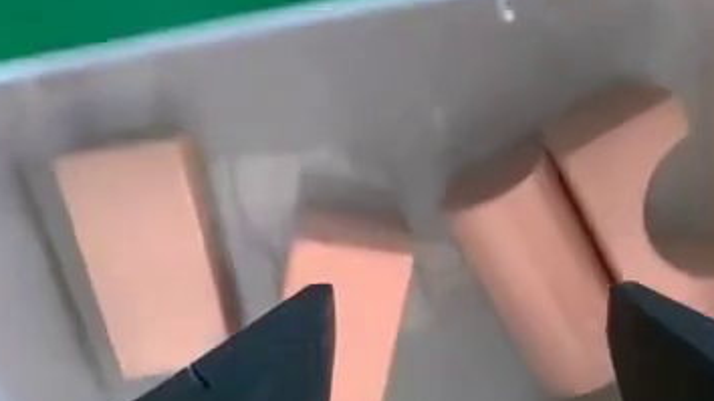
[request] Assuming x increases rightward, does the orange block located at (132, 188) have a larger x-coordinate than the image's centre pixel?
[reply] no
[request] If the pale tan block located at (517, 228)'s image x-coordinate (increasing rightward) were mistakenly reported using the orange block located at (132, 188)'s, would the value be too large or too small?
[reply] too small
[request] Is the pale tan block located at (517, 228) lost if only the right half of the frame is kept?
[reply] no
